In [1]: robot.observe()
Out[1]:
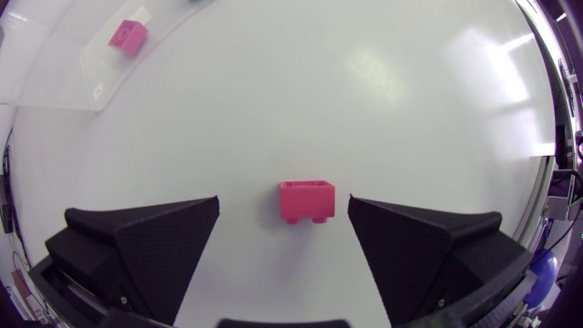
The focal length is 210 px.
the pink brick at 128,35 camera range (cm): 13.0
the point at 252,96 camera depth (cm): 15.0
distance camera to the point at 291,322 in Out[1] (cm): 13.9
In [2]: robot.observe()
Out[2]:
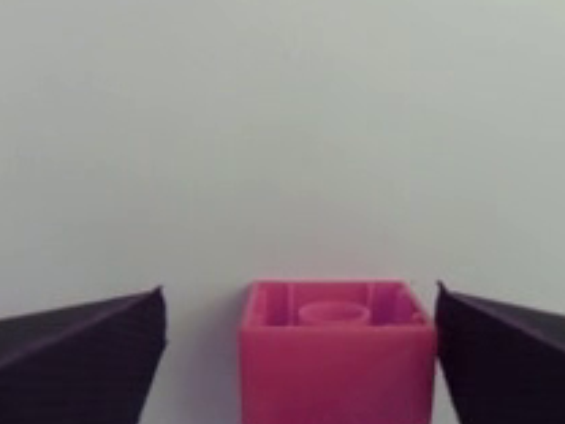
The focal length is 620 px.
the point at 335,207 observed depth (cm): 12.5
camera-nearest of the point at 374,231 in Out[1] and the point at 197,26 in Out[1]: point at 374,231 in Out[1]
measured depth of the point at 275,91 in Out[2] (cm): 12.2
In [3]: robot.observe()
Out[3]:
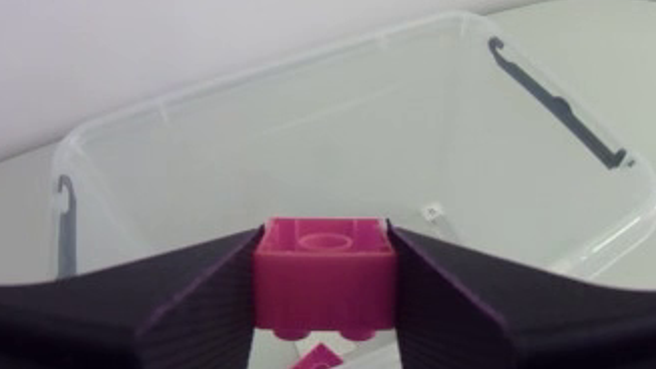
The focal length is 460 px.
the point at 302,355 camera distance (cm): 32.2
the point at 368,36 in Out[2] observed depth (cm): 12.0
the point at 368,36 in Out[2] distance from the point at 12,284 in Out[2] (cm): 9.4
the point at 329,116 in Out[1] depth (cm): 14.8
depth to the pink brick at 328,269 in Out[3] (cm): 9.6
